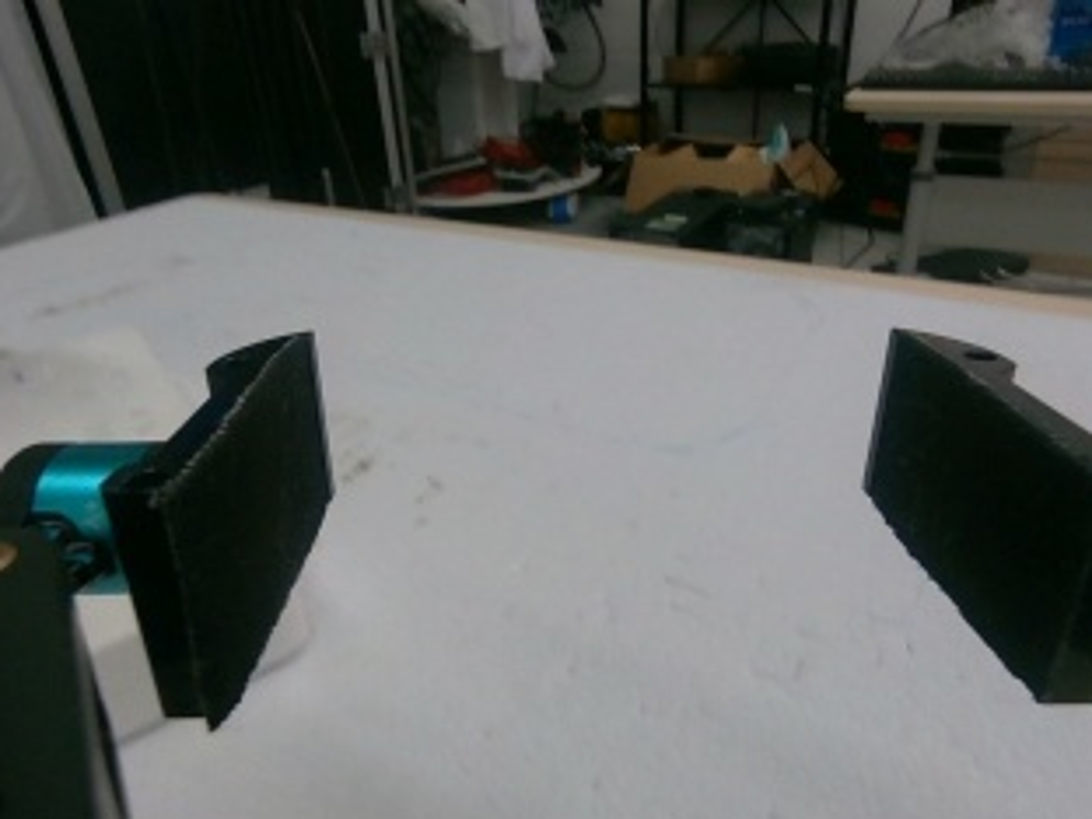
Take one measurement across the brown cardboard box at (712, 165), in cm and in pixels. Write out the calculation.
True size ~ 41.5 cm
Edge pixels: (630, 179), (758, 158)
Apparent size = sqrt((758 - 630)**2 + (179 - 158)**2) = 130 px
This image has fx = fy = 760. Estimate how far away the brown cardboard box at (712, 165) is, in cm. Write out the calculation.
Distance = focal length * true size / apparent size = 760 * 41.5 / 130 = 242.6 cm
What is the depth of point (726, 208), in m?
1.790
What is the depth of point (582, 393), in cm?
32.8
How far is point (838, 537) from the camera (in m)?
0.237
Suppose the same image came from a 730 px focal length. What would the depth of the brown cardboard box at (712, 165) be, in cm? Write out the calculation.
Distance = focal length * true size / apparent size = 730 * 41.5 / 130 = 233.0 cm
